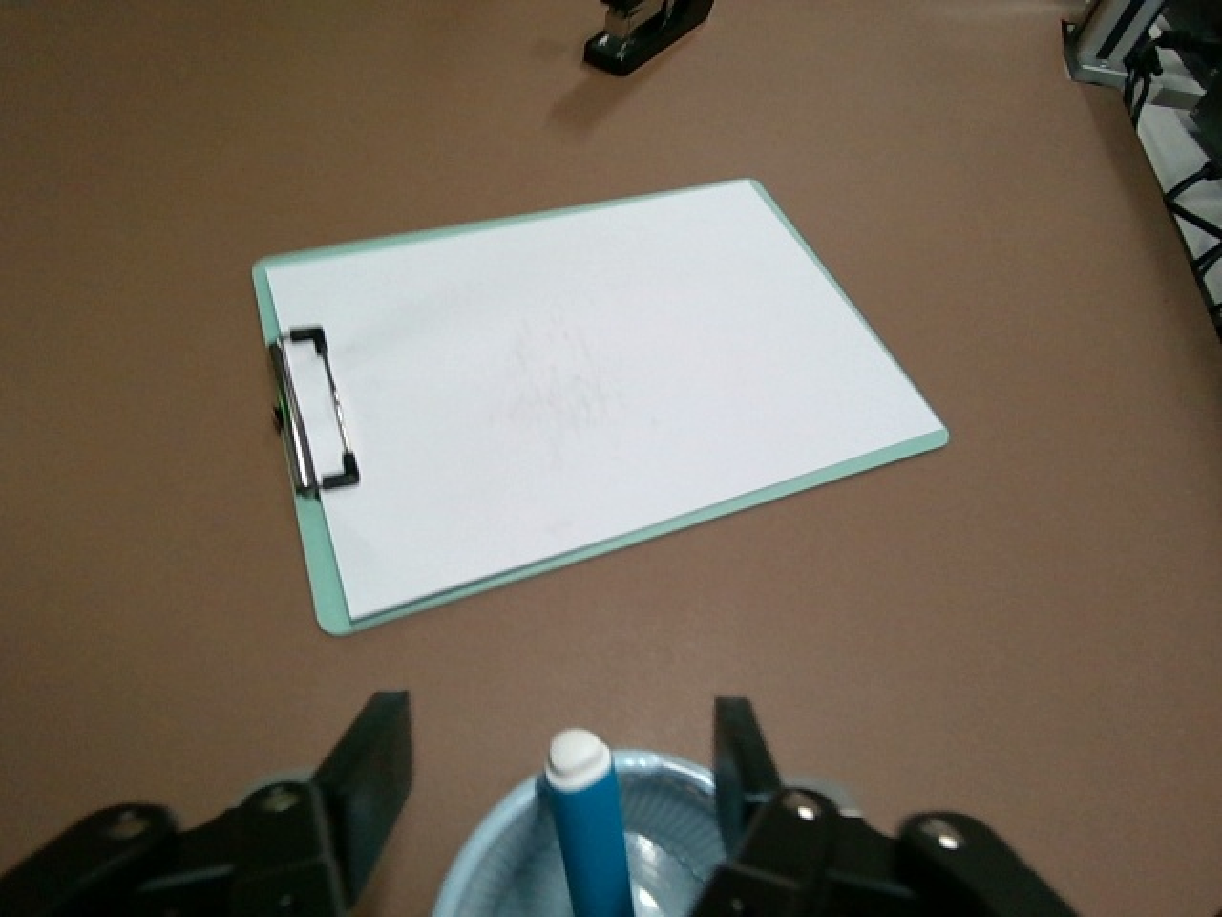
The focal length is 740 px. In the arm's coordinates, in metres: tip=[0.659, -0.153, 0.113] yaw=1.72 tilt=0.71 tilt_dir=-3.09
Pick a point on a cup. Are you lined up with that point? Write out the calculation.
Cup: pixel (659, 780)
Where the gripper would land if lowered vertically: (567, 730)
Error right in the image ≈ 0.023 m
Error up in the image ≈ -0.007 m
Image right, in the arm's axes = (cos(yaw), sin(yaw)) = (cos(1.72), sin(1.72)) = (-0.149, 0.989)
Image up, in the arm's axes = (-sin(yaw), cos(yaw)) = (-0.989, -0.149)
Move = error right × image right + error up × image up = 0.023 × (-0.149, 0.989) + (-0.007) × (-0.989, -0.149) = (0.003, 0.024) m
Goal = tip + move = (0.659, -0.153) + (0.003, 0.024) = (0.662, -0.129) m
Distance to move = √(0.003² + 0.024²) = 0.024 m
Lined up (within 0.02 m)? 0.024 ≥ 0.02, so no
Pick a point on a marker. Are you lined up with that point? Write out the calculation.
Marker: pixel (589, 831)
Where the gripper would land if lowered vertically: (567, 730)
Error right in the image ≈ 0.005 m
Error up in the image ≈ -0.019 m
Image right, in the arm's axes = (cos(yaw), sin(yaw)) = (cos(1.72), sin(1.72)) = (-0.149, 0.989)
Image up, in the arm's axes = (-sin(yaw), cos(yaw)) = (-0.989, -0.149)
Move = error right × image right + error up × image up = 0.005 × (-0.149, 0.989) + (-0.019) × (-0.989, -0.149) = (0.018, 0.008) m
Goal = tip + move = (0.659, -0.153) + (0.018, 0.008) = (0.677, -0.145) m
Distance to move = √(0.018² + 0.008²) = 0.01970 m
Lined up (within 0.02 m)? 0.01970 < 0.02, so yes
